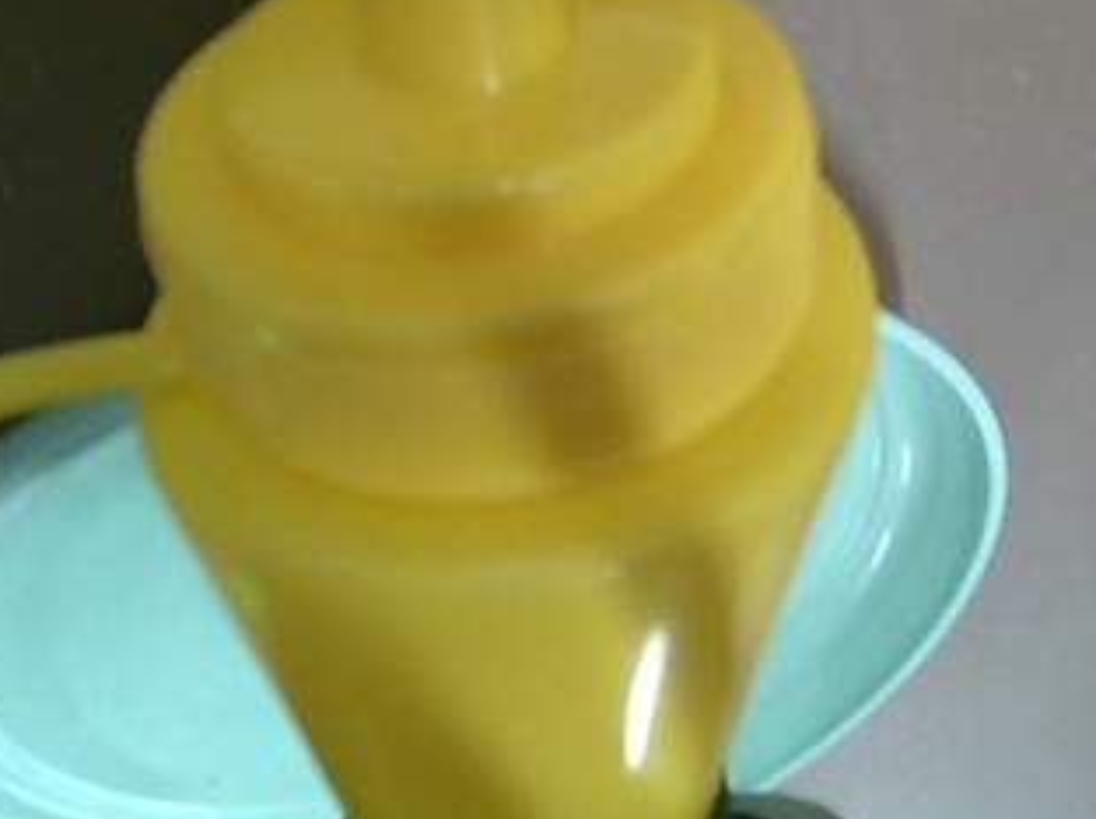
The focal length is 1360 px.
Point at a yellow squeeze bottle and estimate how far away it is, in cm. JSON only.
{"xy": [512, 320], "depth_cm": 8.9}
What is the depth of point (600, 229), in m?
0.093
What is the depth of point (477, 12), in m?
0.102
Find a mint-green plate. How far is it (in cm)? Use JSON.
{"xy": [40, 698], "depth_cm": 22.1}
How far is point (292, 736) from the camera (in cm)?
26.3
